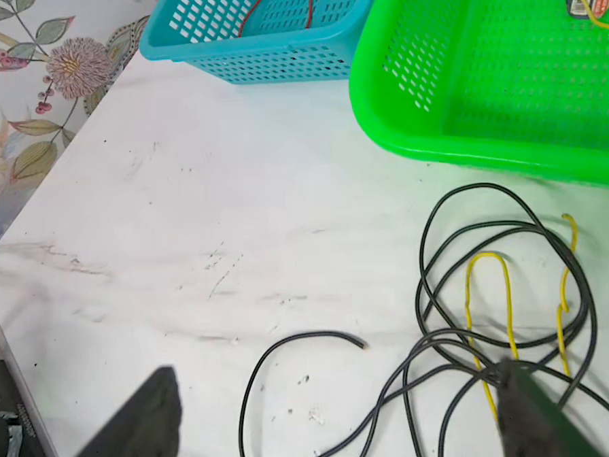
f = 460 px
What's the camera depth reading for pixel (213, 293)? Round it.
Maybe 44 centimetres.
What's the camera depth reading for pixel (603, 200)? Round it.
Maybe 29 centimetres.
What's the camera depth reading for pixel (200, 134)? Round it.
Maybe 53 centimetres.
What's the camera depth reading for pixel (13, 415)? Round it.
Maybe 51 centimetres.
